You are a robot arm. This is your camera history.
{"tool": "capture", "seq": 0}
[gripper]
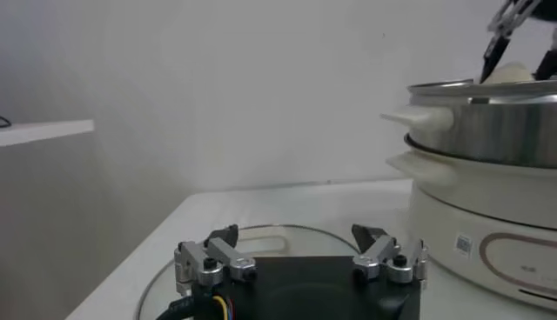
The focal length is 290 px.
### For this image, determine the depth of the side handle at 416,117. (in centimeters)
approximately 30.4 centimeters

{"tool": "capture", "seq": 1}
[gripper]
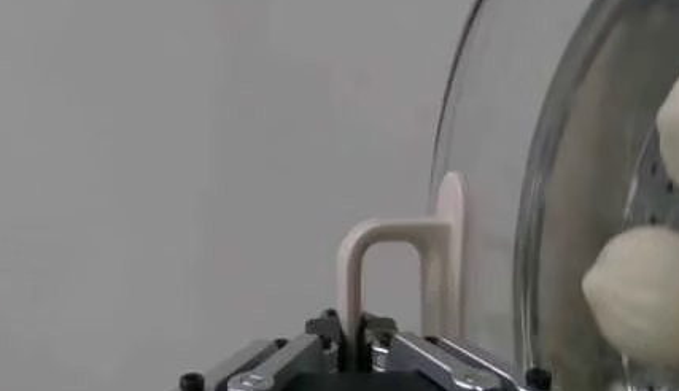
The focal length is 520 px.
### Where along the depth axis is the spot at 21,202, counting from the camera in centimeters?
approximately 53.6 centimeters

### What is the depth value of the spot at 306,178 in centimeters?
approximately 54.7 centimeters

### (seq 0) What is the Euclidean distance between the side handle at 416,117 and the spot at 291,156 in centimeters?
approximately 40.3 centimeters

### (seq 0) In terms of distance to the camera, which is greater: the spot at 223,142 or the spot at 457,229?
the spot at 223,142

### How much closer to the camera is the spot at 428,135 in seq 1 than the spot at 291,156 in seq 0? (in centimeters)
13.5 centimeters

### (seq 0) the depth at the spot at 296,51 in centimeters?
approximately 62.9 centimeters

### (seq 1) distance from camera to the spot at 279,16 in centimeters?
approximately 55.1 centimeters

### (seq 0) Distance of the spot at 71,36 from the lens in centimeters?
approximately 63.9 centimeters

